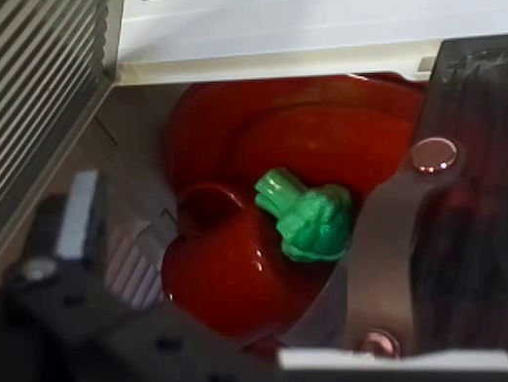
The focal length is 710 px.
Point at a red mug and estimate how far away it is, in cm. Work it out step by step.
Position in the image: (231, 281)
Edge pixels: (178, 226), (298, 317)
Apparent size = sqrt((298 - 178)^2 + (317 - 226)^2) = 151 px
Real size: about 10.3 cm
Distance = focal length * real size / apparent size = 710 * 10.3 / 151 = 48.4 cm
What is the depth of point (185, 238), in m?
0.487
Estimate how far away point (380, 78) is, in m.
0.331
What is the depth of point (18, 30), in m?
0.270
